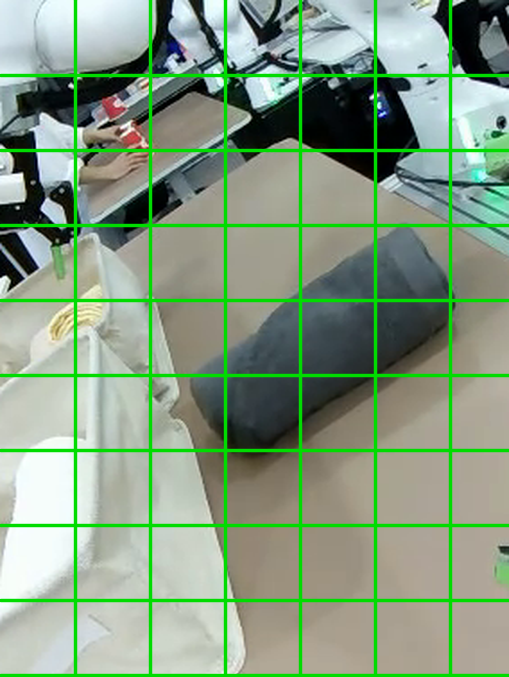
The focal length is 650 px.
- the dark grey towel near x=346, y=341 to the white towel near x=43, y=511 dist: 26.1 cm
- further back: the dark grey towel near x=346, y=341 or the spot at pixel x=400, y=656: The dark grey towel near x=346, y=341
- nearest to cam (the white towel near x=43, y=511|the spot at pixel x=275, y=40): The white towel near x=43, y=511
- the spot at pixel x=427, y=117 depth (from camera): 96.1 cm
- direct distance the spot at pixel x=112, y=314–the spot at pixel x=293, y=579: 33.0 cm
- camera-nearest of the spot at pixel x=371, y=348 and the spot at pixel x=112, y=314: The spot at pixel x=371, y=348
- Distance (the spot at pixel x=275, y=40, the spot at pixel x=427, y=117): 178.9 cm
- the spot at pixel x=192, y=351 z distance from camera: 69.6 cm
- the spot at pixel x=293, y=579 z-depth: 39.4 cm
